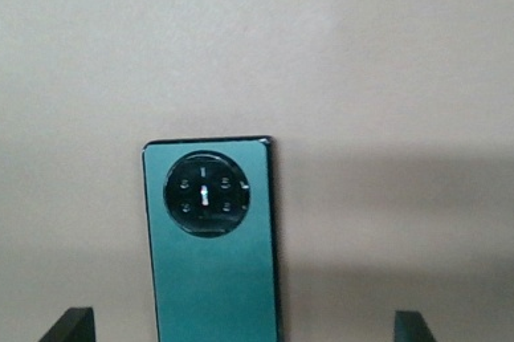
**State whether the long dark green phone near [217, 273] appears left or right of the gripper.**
left

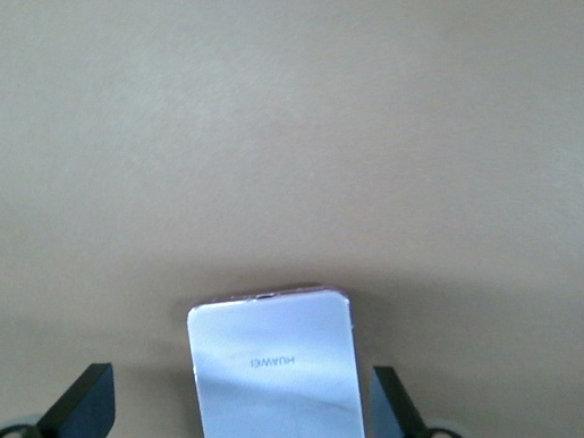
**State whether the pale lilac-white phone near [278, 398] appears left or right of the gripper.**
right

